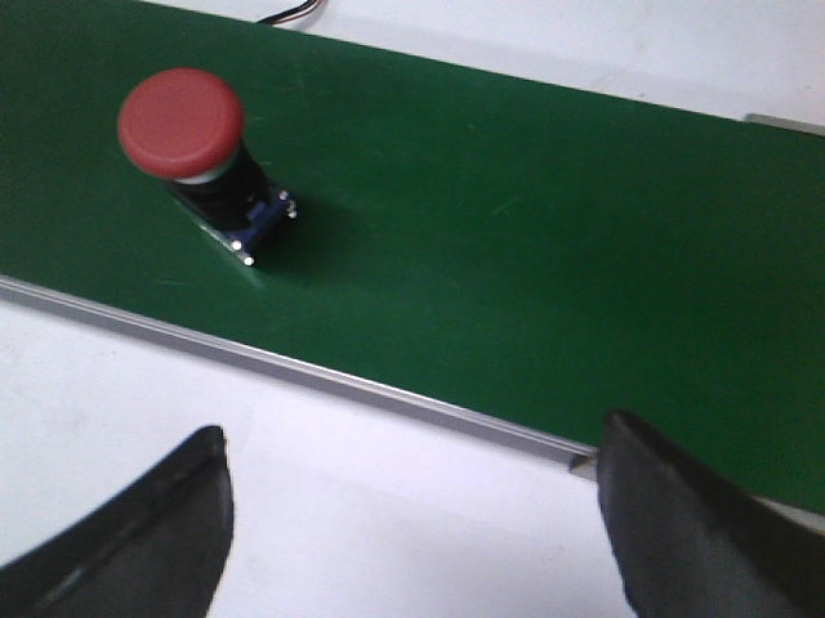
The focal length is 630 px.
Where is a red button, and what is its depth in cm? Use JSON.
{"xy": [182, 116], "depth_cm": 18.7}
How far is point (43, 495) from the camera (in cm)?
30.3
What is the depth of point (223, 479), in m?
0.106
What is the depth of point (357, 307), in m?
0.251
